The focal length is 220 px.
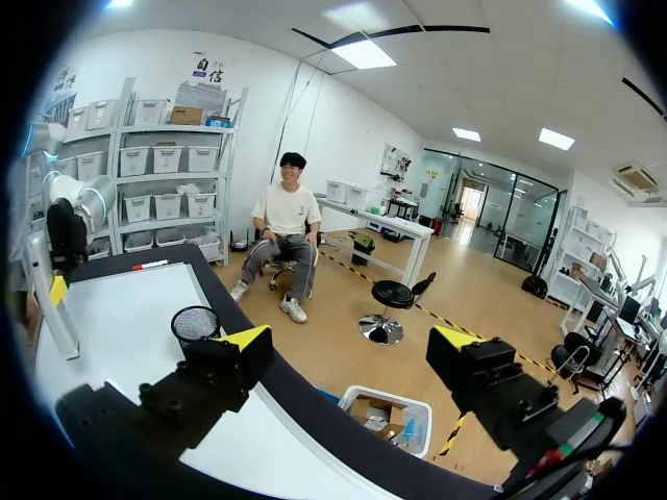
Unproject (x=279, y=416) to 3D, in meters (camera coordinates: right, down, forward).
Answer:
(-0.101, 0.250, 0.251)

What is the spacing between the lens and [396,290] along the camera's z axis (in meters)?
1.562

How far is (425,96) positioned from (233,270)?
3.820 meters

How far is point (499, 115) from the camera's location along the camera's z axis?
94.58 inches

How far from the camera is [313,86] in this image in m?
2.539

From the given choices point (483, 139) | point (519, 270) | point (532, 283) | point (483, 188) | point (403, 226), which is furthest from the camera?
point (483, 188)

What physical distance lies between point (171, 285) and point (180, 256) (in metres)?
0.194

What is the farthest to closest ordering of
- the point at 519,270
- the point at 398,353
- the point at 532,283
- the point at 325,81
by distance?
the point at 519,270, the point at 532,283, the point at 325,81, the point at 398,353

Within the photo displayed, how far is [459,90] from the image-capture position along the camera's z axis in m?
2.220

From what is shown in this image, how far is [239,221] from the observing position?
2550mm

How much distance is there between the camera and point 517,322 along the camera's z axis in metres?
2.012

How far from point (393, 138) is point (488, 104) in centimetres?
248.0

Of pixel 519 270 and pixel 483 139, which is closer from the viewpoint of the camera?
pixel 483 139

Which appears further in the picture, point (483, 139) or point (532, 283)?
point (483, 139)

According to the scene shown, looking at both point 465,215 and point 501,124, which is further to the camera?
point 465,215

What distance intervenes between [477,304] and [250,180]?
325.2 cm

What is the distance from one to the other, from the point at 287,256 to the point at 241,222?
121.3 centimetres

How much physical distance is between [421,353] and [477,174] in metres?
5.666

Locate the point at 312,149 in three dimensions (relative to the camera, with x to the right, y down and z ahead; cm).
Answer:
(-51.4, -151.6, 302.2)

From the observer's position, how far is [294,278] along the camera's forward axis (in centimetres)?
171.5

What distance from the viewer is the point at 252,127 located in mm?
2193

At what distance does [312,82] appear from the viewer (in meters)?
2.492

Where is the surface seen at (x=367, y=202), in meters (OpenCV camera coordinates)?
(0.215, -0.495, 2.222)
